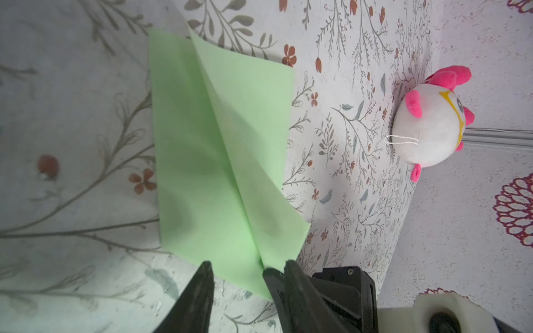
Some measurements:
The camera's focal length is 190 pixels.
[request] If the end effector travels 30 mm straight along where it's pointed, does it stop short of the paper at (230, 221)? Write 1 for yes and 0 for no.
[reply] 1
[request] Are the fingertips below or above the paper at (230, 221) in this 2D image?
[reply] below
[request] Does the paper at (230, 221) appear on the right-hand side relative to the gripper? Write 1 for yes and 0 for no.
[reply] 0
